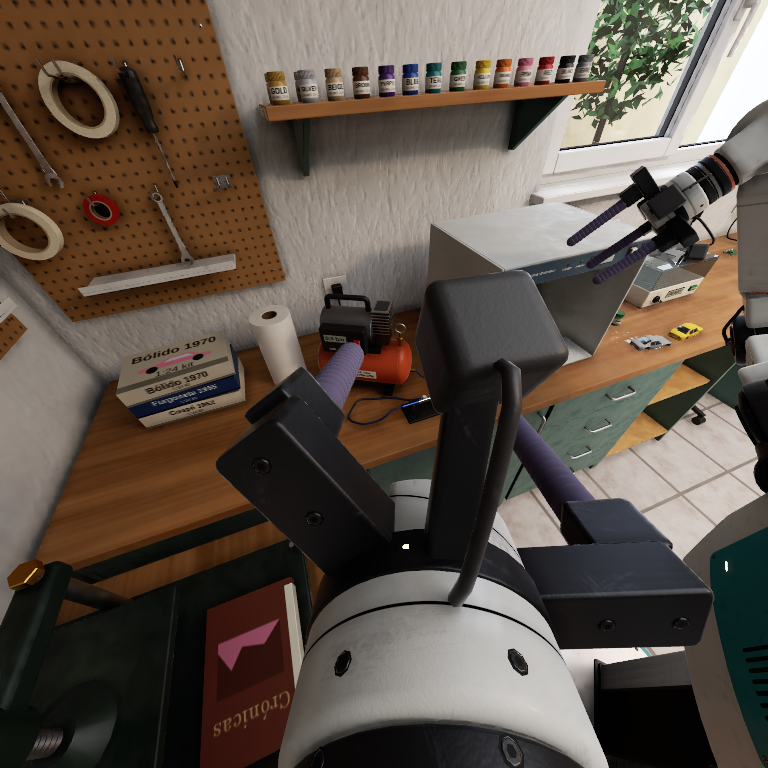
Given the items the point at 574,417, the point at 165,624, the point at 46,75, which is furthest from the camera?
the point at 574,417

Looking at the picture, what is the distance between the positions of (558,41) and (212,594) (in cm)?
160.2

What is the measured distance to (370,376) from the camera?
34.33 inches

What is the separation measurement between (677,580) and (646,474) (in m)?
2.029

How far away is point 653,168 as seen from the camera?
1297 millimetres

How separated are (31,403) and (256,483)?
107.5 cm

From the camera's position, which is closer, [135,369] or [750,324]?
[750,324]

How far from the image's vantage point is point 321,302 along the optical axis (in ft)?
3.654

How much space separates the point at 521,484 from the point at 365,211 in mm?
1254

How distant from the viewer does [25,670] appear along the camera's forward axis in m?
0.372

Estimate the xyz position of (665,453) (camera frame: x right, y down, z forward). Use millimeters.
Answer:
(1540, 380, 1682)

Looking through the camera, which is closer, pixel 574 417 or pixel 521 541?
pixel 574 417

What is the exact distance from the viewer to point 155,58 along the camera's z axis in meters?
0.622

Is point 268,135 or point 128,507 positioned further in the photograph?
point 268,135

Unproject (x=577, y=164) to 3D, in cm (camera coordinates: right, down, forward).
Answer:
(73.2, -83.0, 116.3)

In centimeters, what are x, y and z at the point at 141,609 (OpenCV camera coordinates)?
(-41.1, 38.3, 52.2)

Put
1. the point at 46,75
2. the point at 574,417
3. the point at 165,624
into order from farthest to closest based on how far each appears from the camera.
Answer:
the point at 574,417 → the point at 46,75 → the point at 165,624

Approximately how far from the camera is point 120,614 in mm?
518

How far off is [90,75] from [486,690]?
1016 mm

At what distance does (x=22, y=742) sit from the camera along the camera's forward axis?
34.3cm

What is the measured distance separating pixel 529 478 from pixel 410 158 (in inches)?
50.87

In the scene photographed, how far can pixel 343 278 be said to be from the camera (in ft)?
3.523

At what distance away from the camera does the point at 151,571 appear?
65.6cm
